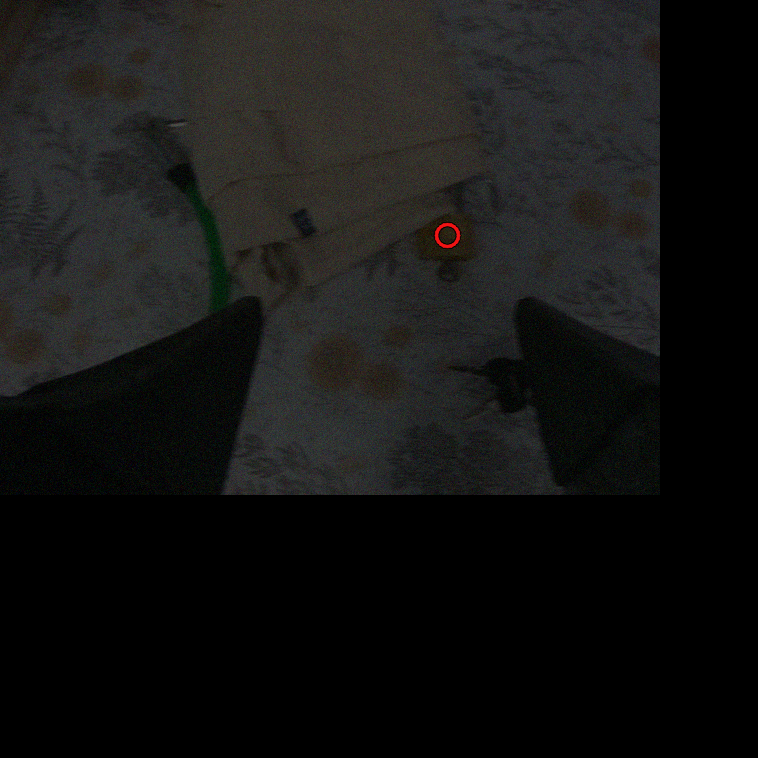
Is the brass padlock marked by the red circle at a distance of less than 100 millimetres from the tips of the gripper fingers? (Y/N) N
